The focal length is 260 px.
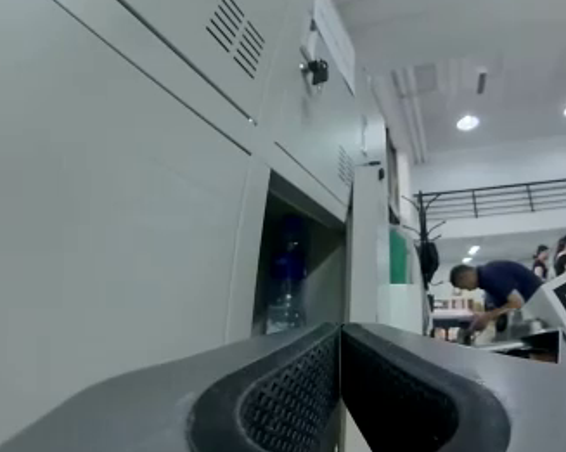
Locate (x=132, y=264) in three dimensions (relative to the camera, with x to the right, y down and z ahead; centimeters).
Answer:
(-8.2, 2.1, 13.8)

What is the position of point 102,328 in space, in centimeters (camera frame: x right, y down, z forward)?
(-9.0, 5.2, 12.0)

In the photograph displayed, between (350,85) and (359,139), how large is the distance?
4.74 inches

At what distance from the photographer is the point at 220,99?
196mm

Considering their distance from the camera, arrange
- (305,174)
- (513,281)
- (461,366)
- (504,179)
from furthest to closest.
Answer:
(504,179) → (513,281) → (305,174) → (461,366)

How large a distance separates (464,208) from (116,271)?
22.569 feet

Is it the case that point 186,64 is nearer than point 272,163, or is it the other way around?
point 186,64

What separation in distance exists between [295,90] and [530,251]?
6.97m

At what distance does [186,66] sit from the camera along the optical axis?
0.542 feet

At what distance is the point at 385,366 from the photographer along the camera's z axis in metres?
0.08

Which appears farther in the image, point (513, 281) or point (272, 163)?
point (513, 281)

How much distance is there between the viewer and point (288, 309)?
1.472 ft

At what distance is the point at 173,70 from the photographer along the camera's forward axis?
15.7cm

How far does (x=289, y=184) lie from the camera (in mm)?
284

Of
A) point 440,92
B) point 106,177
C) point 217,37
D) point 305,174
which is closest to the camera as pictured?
point 106,177

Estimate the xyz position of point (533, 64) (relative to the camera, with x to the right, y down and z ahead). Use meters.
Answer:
(4.189, -2.715, 2.702)

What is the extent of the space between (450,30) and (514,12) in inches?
17.58

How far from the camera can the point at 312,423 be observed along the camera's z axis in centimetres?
8.9

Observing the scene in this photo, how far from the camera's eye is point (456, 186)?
17.857ft

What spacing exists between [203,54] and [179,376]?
8.03 inches

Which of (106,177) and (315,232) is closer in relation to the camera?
(106,177)

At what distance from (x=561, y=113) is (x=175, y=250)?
22.933 ft

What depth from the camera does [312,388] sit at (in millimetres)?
92
